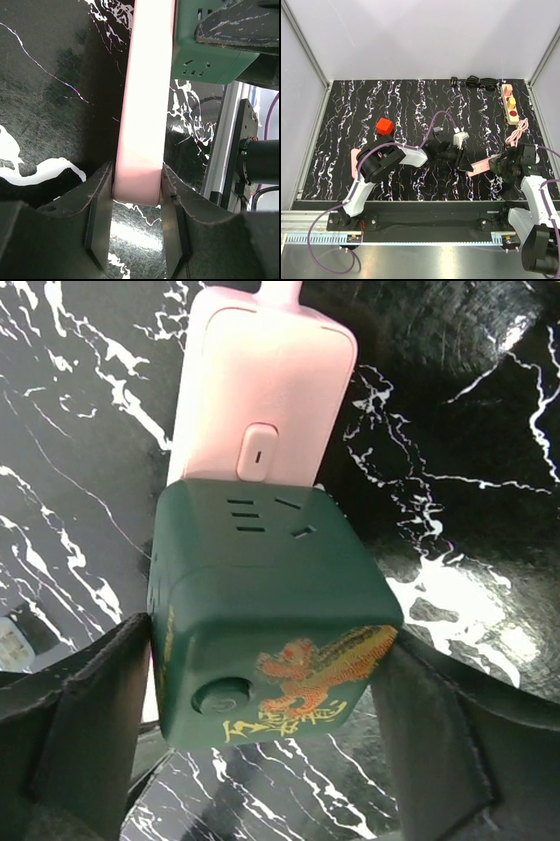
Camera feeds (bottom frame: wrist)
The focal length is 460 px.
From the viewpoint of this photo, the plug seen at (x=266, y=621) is 9.6 cm away.
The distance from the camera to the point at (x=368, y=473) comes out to 15.8 cm.
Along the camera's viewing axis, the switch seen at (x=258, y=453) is 12.9 cm out.
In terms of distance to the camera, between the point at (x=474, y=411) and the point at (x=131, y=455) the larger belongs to the point at (x=131, y=455).
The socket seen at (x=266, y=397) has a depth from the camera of 12.3 cm.
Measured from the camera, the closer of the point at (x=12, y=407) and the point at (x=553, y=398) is the point at (x=553, y=398).
